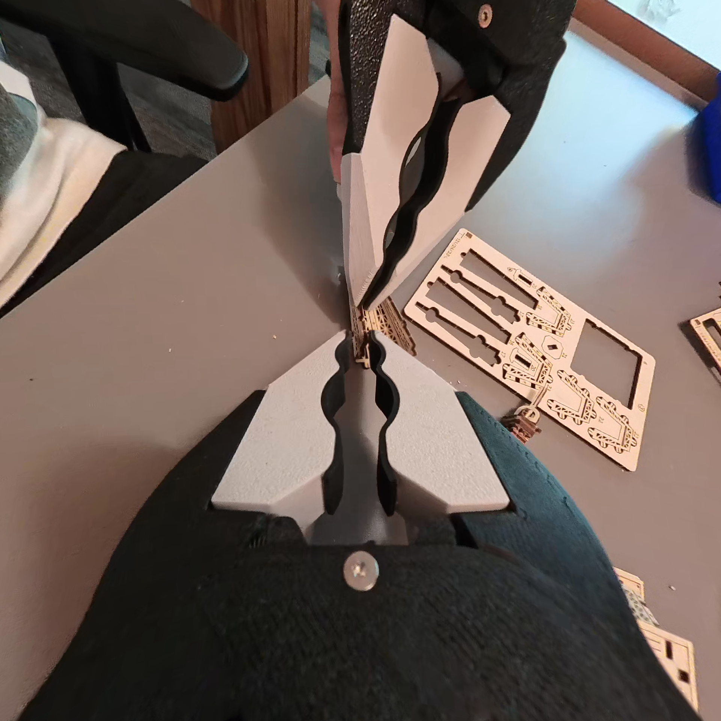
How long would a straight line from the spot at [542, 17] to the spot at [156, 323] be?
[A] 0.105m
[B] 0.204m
[B]
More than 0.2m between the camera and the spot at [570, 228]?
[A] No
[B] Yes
[B]
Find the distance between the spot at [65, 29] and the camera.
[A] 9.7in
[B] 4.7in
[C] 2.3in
[A]
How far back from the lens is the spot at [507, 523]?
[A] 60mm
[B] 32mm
[A]
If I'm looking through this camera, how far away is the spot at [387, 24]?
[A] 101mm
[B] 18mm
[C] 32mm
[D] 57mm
[A]
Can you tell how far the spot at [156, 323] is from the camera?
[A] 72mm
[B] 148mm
[B]
